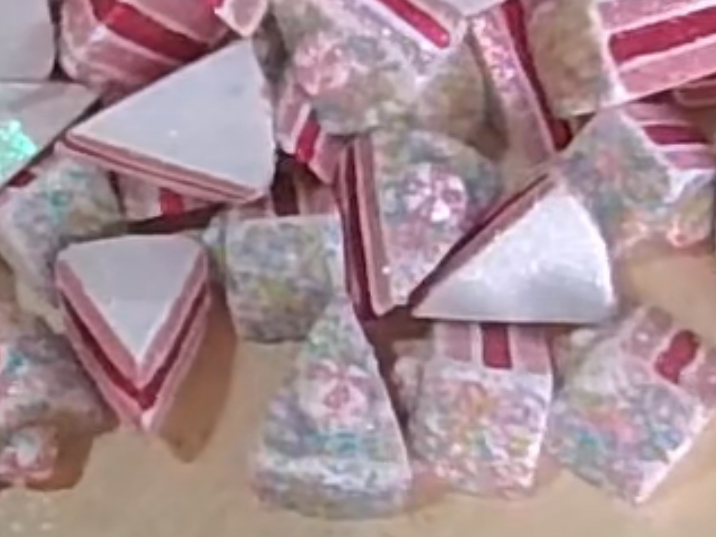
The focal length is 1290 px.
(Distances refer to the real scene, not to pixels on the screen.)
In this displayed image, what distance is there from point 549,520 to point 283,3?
260 mm

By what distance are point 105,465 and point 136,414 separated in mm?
60

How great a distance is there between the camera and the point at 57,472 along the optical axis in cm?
59.0

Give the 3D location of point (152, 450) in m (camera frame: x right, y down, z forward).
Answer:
(-0.095, 0.084, 0.595)

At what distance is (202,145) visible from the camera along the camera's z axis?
561 millimetres

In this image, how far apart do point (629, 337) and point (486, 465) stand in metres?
0.083

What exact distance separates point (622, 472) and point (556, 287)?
8.6cm

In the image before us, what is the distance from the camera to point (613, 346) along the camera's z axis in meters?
0.565

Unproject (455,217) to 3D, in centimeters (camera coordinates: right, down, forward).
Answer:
(4.3, -2.3, 59.5)

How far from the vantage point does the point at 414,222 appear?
588 millimetres

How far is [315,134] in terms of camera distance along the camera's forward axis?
61.4cm

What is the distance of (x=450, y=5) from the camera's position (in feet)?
1.983

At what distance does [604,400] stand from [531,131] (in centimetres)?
17.7

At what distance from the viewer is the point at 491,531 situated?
0.592 metres

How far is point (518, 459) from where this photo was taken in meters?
0.569

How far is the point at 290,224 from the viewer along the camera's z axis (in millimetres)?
582

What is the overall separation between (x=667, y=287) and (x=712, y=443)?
0.081 metres

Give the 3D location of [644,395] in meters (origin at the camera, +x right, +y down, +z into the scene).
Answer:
(0.118, 0.053, 0.555)
